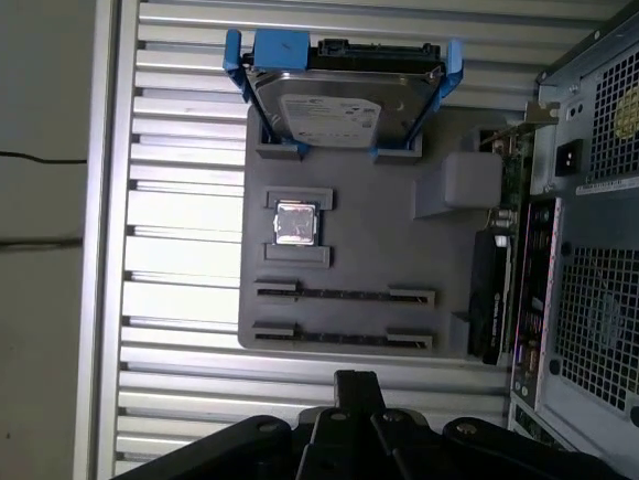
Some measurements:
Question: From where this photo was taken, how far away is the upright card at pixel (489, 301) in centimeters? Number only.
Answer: 29

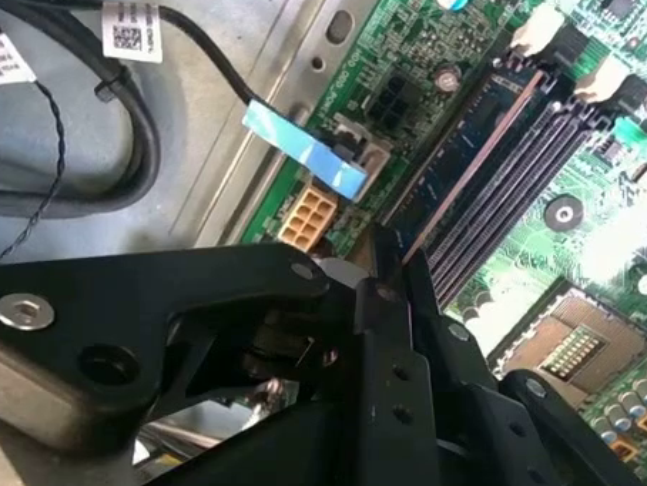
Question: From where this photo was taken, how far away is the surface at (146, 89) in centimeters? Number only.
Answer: 18

